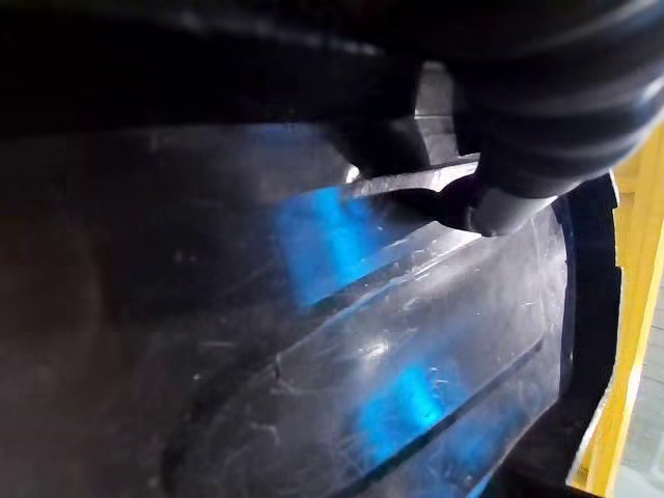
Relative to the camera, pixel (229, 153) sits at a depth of 7.2 cm.
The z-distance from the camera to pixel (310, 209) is 8.3 cm.
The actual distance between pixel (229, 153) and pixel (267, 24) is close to 2.6 cm.
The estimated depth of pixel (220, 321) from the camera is 7.1 cm.
